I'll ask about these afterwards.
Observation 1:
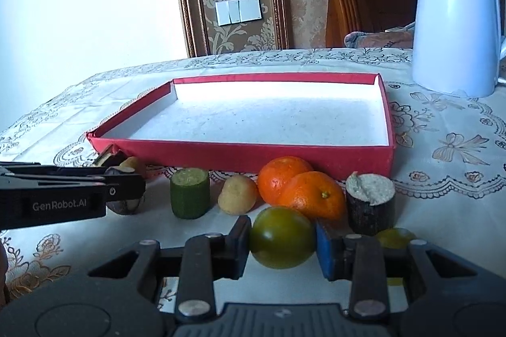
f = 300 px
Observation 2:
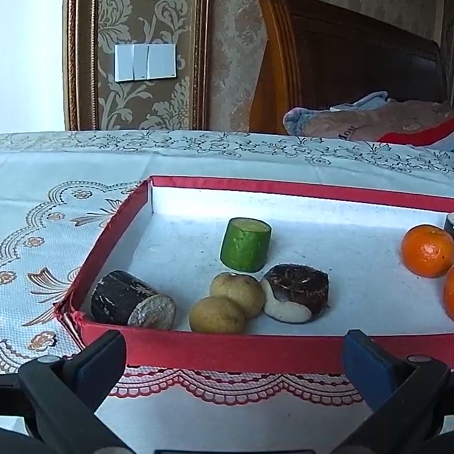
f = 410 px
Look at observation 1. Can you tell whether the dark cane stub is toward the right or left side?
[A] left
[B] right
B
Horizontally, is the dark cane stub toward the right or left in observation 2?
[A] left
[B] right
A
